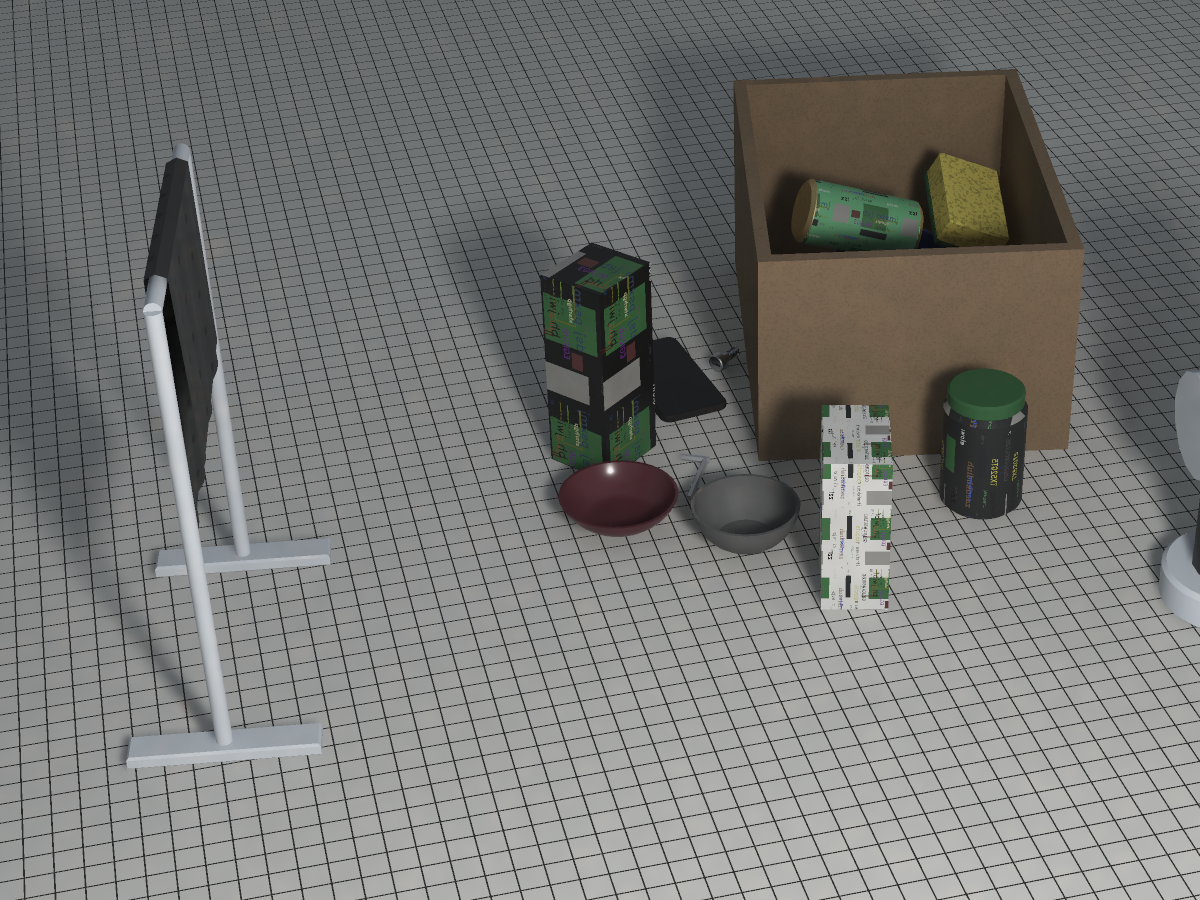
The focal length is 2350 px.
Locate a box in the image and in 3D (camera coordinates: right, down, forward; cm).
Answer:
[855,507], at (21.9, 4.9, 201.5)

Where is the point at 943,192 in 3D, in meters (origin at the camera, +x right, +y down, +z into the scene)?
(0.353, -0.265, 2.411)

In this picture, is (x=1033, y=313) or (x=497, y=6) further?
(x=497, y=6)

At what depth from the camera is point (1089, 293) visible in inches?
99.39

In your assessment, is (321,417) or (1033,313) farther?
(321,417)

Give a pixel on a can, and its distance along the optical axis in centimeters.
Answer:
(854,218), 237.5 centimeters

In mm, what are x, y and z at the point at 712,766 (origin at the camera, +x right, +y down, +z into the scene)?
(92, 258, 1909)

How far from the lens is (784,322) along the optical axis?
219.4 centimetres

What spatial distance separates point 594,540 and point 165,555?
0.397 metres

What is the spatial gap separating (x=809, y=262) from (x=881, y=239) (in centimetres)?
25.0

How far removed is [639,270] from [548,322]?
0.100 metres

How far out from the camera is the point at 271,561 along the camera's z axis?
215.6 cm

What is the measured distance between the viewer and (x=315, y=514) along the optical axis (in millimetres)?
2234

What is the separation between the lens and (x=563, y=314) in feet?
7.179

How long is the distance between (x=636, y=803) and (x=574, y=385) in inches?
19.40

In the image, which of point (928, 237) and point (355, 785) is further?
point (928, 237)

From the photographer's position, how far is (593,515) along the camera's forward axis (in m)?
2.207

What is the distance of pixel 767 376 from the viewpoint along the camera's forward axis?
87.67 inches

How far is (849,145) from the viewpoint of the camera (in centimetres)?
252.1
